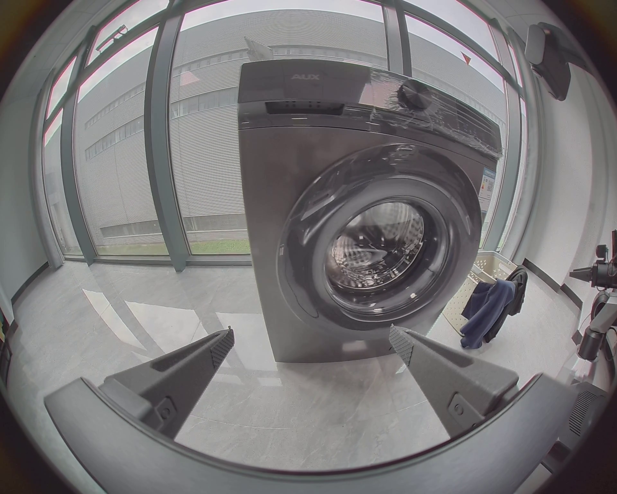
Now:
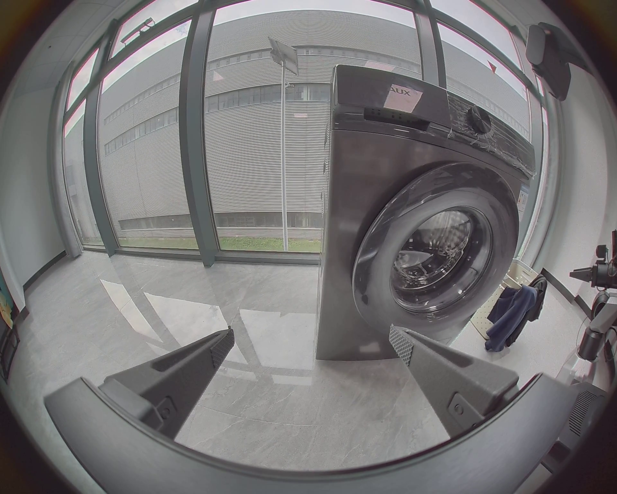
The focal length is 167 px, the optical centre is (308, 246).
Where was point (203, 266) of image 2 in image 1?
[175, 271]
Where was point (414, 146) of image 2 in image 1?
[333, 135]
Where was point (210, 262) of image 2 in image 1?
[181, 267]
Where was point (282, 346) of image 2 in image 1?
[244, 348]
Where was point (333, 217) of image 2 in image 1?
[251, 218]
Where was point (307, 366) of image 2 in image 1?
[268, 367]
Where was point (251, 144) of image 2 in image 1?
[214, 146]
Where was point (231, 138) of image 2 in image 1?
[196, 142]
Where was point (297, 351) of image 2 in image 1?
[258, 353]
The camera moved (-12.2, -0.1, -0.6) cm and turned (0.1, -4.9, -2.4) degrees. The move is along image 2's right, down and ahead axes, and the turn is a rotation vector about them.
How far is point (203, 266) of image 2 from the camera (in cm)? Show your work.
Same point in image 1: (175, 271)
Lens distortion: too large to triangulate
Estimated depth ≈ 112.9 cm
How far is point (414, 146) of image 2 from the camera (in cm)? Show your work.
Same point in image 1: (333, 135)
Lens distortion: too large to triangulate
Estimated depth ≈ 23.2 cm
